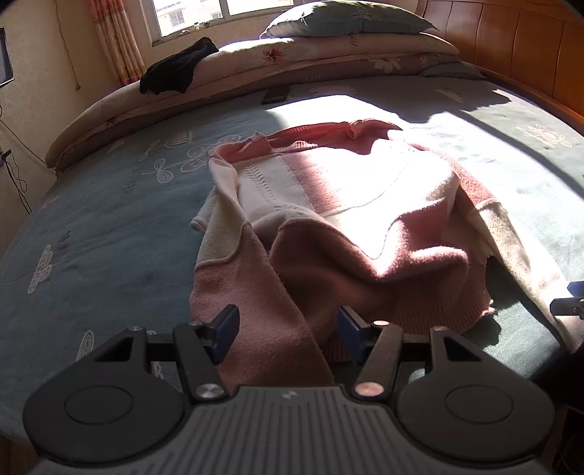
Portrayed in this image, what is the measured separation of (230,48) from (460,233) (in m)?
1.02

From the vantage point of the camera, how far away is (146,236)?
0.38m

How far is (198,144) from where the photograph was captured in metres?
0.60

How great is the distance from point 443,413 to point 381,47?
1.21 m

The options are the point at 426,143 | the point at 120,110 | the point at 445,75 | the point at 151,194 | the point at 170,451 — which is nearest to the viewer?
the point at 170,451

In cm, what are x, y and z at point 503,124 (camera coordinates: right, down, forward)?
(58.6, -33.6, 51.6)

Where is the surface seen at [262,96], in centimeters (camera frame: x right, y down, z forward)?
(-9.0, -50.9, 81.9)

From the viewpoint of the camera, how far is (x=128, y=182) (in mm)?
529

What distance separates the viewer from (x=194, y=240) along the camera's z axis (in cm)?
35.6

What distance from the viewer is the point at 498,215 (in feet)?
0.81

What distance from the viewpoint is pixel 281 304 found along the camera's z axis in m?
0.19

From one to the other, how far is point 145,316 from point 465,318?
34.1 cm

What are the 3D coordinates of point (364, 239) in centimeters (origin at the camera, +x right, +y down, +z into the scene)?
(8.4, -0.9, 29.7)

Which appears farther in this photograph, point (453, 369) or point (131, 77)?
point (131, 77)

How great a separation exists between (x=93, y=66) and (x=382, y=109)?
2.45m

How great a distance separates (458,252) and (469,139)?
0.41m

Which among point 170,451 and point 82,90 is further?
point 82,90

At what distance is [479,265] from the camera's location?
241mm

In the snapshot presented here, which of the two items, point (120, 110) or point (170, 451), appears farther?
point (120, 110)

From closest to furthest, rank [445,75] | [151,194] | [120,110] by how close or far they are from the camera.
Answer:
1. [151,194]
2. [120,110]
3. [445,75]

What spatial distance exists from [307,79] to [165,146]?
0.59 metres

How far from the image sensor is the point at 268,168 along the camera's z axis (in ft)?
1.44

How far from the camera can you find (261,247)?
22.7 cm
